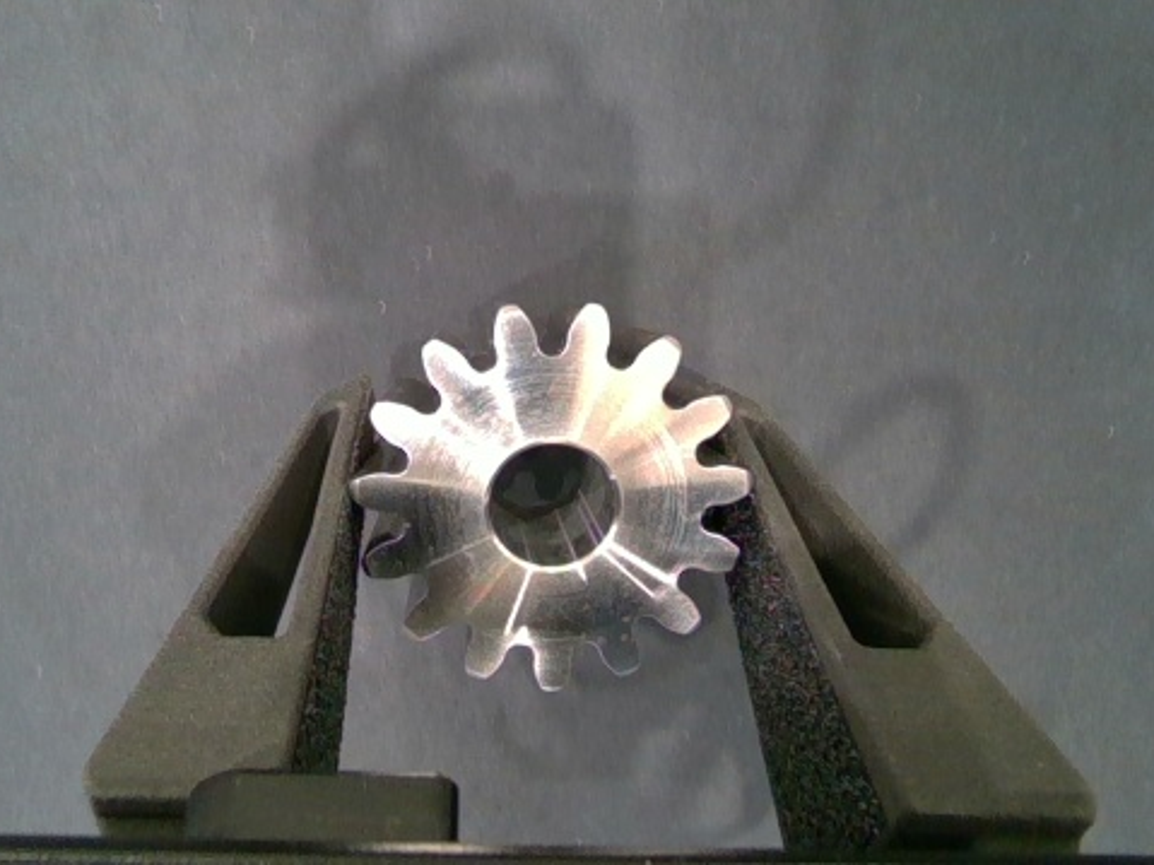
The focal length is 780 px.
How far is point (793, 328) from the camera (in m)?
0.14
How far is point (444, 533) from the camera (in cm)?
10.0
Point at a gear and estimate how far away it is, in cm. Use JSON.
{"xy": [540, 550], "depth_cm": 10.4}
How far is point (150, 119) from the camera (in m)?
0.13
